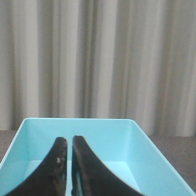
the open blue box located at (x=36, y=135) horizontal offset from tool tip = Left by 2.6 in.
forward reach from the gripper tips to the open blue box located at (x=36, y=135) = 13.5 in.
